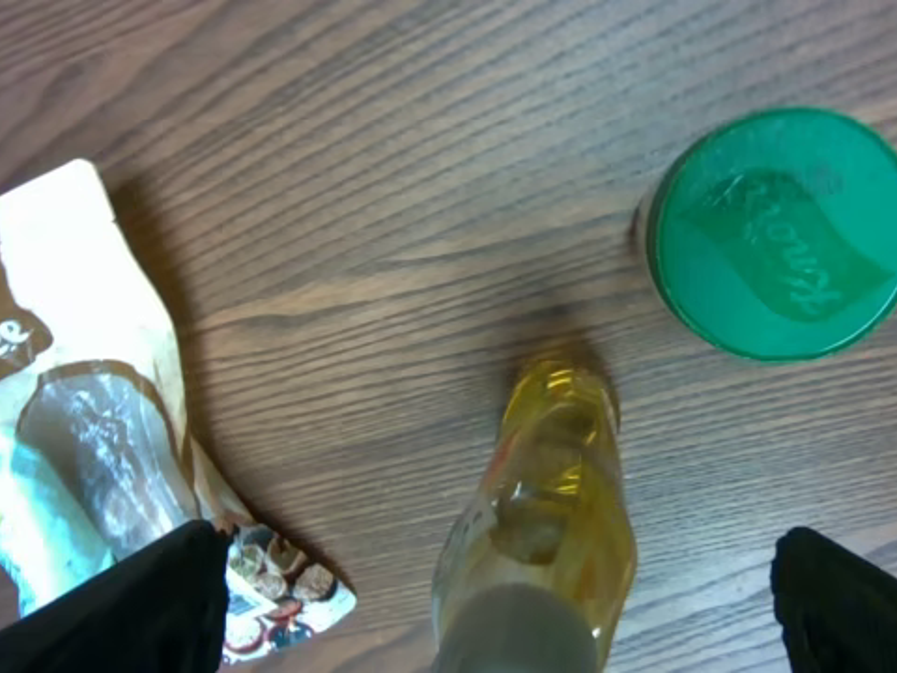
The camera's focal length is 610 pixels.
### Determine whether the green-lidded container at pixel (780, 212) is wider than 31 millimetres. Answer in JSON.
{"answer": true}

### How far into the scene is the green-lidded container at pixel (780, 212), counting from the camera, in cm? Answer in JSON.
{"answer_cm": 15.3}

